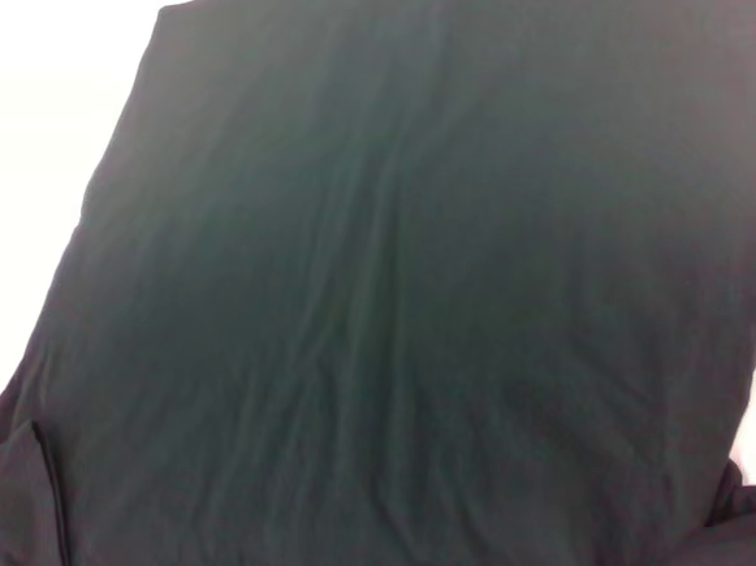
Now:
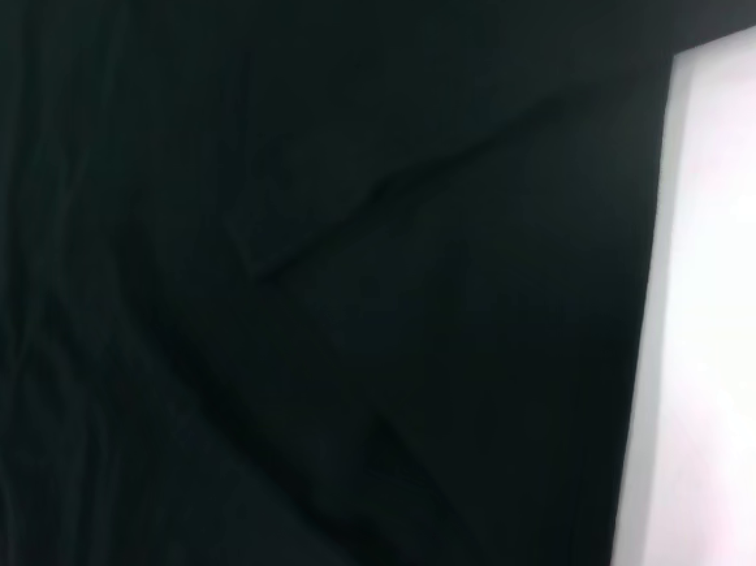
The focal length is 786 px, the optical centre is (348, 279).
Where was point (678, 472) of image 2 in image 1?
out of view
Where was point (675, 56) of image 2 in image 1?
out of view
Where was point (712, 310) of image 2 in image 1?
out of view
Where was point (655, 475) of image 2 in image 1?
out of view
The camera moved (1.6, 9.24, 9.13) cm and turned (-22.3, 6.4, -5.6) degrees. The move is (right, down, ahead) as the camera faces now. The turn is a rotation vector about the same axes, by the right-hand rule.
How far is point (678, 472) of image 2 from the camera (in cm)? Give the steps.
Match in image 1: out of view, so can't triangulate
Depth ≈ 19.5 cm
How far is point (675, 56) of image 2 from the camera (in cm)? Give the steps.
Match in image 1: out of view, so can't triangulate
Depth ≈ 21.4 cm
